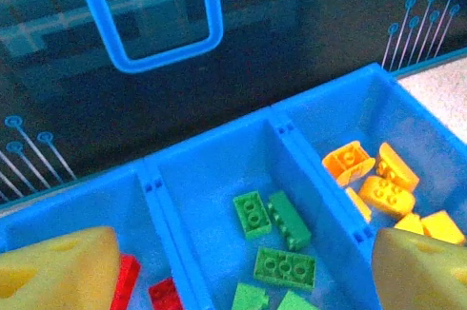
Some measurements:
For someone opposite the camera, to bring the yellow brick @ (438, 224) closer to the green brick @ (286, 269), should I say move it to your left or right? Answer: right
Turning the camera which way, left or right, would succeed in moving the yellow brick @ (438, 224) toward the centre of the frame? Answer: right
